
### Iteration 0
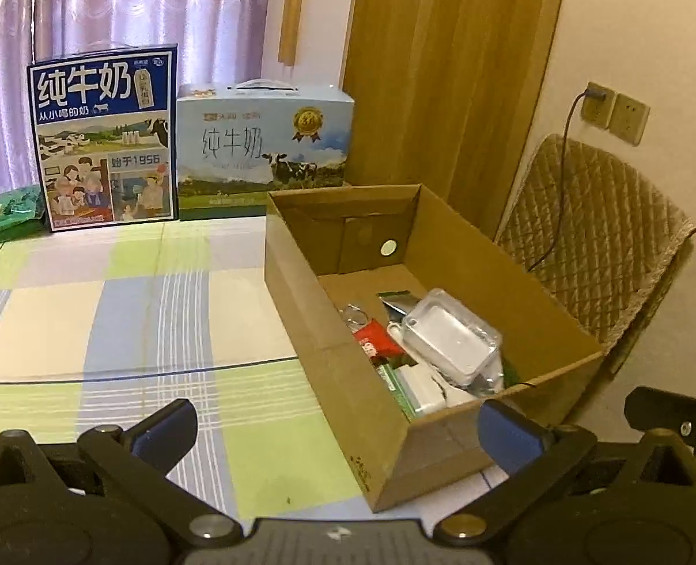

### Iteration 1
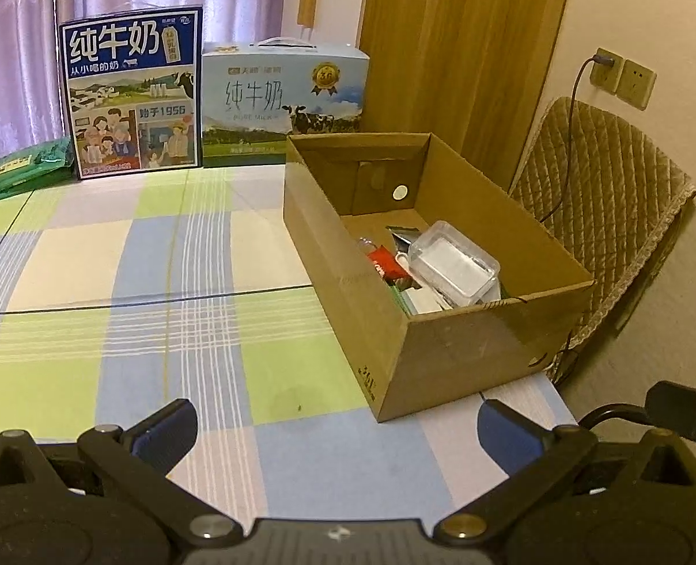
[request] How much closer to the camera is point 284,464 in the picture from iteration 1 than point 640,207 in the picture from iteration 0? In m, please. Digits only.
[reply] 0.323
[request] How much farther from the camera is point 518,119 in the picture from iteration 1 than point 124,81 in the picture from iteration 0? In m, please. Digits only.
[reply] 0.488
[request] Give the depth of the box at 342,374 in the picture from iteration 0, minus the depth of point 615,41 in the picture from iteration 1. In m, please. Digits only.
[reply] -0.356
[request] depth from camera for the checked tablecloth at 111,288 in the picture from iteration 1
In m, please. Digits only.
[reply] 0.452
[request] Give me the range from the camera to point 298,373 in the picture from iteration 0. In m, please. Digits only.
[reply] 0.442
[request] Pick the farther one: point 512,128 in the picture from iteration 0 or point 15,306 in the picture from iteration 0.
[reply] point 512,128 in the picture from iteration 0
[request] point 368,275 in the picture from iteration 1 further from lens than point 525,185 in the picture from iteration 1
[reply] No.
